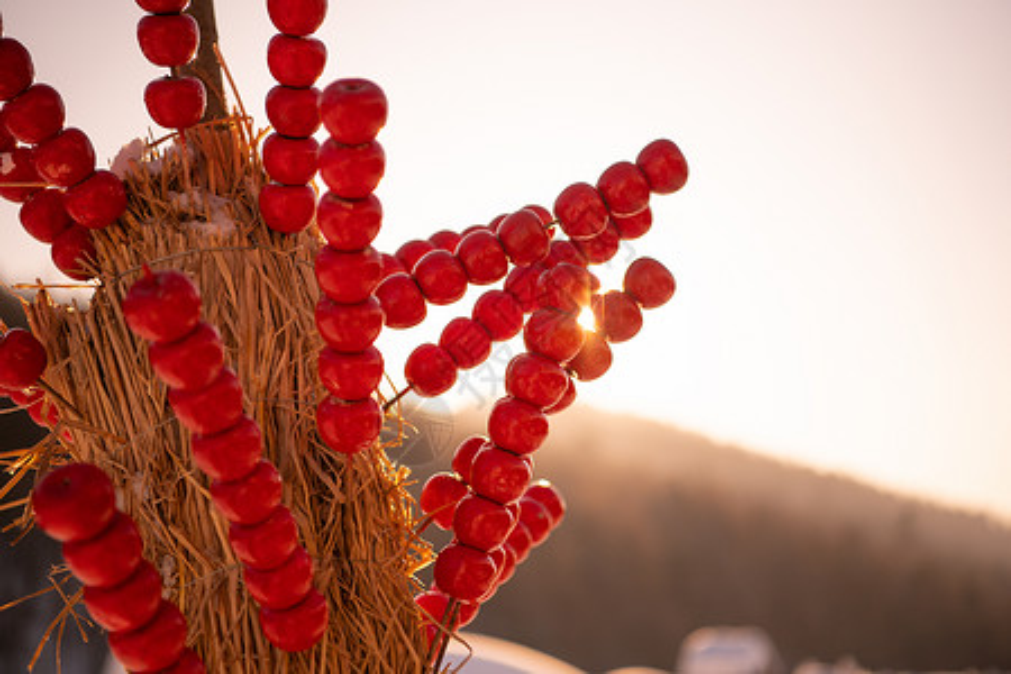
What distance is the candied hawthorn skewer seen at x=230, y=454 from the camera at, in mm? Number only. 608
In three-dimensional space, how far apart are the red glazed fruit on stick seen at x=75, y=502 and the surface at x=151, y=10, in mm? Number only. 264
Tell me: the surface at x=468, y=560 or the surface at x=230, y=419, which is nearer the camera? surface at x=230, y=419
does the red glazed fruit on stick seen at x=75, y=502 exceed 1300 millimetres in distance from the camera No
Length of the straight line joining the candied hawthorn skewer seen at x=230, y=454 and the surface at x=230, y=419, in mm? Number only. 17
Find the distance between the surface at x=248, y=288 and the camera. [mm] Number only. 692
